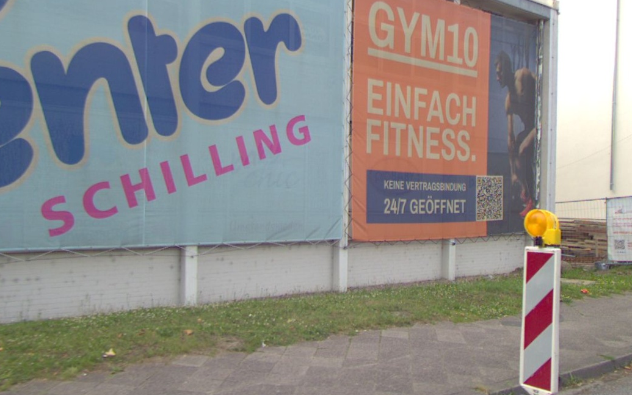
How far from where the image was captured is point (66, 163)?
32.7 ft

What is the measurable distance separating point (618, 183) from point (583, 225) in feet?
6.29

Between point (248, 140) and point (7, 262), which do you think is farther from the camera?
point (248, 140)

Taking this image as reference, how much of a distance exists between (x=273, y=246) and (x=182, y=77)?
3846 millimetres

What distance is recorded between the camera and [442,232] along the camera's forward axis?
15617mm

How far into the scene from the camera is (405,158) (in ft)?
48.4

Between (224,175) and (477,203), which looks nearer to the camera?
(224,175)

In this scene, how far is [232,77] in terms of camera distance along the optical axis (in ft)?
38.9

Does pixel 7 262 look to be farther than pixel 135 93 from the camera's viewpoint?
No

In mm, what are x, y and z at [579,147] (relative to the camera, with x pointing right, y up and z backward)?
(10107, 1848, -23335)

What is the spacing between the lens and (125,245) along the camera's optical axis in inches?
417

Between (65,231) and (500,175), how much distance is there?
38.6 ft

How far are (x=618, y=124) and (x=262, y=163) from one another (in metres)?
15.7

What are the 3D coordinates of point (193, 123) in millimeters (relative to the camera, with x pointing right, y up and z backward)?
(-2279, 1333, -11319)

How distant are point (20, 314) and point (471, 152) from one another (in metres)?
11.5

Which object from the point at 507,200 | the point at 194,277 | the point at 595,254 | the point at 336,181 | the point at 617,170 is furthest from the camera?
the point at 617,170

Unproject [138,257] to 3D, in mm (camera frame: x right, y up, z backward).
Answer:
(-3240, -1055, -11063)

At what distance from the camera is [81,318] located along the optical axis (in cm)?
1020

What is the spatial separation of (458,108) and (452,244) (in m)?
3.44

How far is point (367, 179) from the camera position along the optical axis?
1401 centimetres

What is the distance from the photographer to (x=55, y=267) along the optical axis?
401 inches

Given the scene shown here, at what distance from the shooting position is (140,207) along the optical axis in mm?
10756

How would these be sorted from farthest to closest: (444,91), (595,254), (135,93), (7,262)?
(595,254), (444,91), (135,93), (7,262)
